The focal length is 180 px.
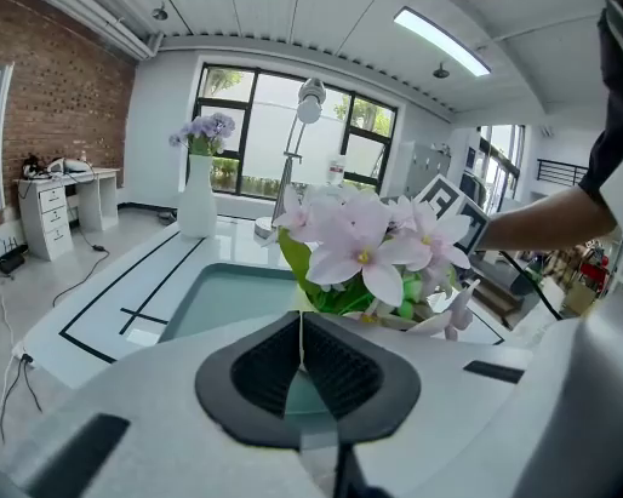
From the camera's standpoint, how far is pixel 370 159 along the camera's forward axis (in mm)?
3095

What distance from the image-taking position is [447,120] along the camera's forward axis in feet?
8.55

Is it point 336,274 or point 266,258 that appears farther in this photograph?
point 266,258

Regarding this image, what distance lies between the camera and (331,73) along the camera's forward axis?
207.8 cm

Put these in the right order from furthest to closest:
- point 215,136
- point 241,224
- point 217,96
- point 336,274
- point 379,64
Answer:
point 217,96
point 379,64
point 241,224
point 215,136
point 336,274

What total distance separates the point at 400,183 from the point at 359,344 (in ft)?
10.69

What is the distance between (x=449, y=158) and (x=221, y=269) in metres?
3.82

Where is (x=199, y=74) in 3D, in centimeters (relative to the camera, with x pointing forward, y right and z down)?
(175.6, -173.0, -266.0)

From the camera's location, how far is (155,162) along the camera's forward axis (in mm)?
2091

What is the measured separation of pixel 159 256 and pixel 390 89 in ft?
11.96

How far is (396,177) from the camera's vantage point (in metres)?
2.86

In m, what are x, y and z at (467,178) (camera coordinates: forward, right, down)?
(2.927, 3.190, -1.307)

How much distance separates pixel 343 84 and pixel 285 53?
3.503 ft

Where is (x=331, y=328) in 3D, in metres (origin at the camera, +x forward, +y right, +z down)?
(0.090, 0.010, 0.040)

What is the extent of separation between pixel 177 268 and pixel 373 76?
352.2cm

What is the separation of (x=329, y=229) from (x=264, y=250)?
34.9cm

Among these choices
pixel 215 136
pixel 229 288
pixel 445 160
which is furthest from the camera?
pixel 445 160

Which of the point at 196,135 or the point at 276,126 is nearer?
the point at 196,135

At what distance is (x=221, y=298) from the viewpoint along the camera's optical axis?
264mm

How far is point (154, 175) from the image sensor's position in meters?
2.16

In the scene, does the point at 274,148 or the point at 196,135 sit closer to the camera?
the point at 196,135

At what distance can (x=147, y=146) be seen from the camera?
1.94 meters

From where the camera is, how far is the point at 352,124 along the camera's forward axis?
2734 millimetres
